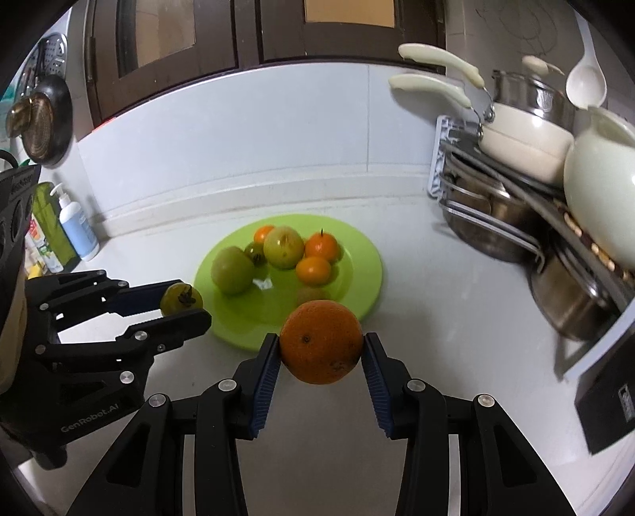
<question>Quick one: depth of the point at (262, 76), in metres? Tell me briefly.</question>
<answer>The camera is 0.278 m from the point at (262, 76).</answer>
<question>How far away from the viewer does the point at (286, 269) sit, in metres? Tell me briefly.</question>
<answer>The depth is 0.283 m.</answer>
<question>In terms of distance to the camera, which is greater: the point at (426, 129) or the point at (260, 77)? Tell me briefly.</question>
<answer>The point at (426, 129) lies farther out.</answer>
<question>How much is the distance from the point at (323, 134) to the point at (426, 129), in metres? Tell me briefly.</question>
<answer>The distance is about 0.188 m.</answer>
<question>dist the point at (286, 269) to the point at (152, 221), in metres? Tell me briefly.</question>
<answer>Roughly 0.342 m.</answer>
